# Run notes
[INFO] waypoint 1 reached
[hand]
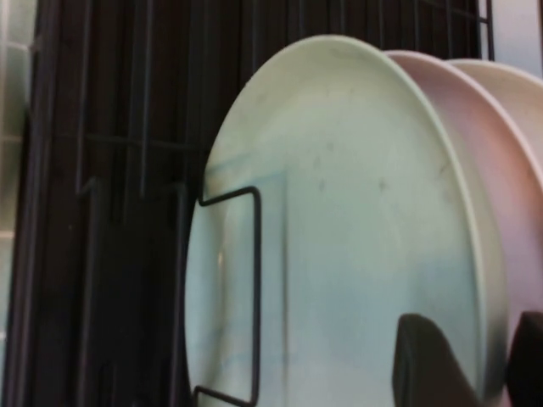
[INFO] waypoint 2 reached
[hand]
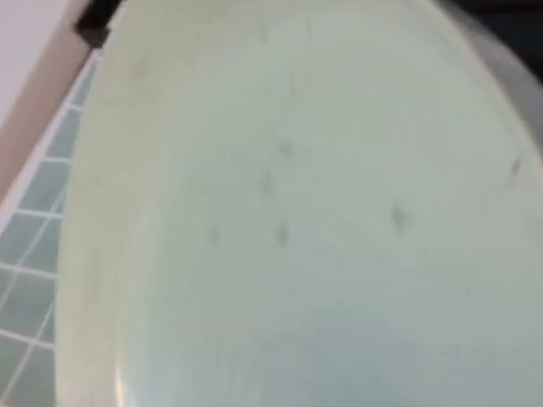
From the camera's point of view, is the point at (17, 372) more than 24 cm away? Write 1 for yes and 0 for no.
1
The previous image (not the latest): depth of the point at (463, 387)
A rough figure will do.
8 cm
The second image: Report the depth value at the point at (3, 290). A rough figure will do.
58 cm
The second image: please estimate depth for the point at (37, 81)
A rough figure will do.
69 cm
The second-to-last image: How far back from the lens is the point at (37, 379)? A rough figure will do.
24 cm
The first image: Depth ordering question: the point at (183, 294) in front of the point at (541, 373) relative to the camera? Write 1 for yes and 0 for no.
0
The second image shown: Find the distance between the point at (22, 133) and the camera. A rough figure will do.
68 cm
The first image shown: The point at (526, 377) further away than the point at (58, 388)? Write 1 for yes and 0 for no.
0
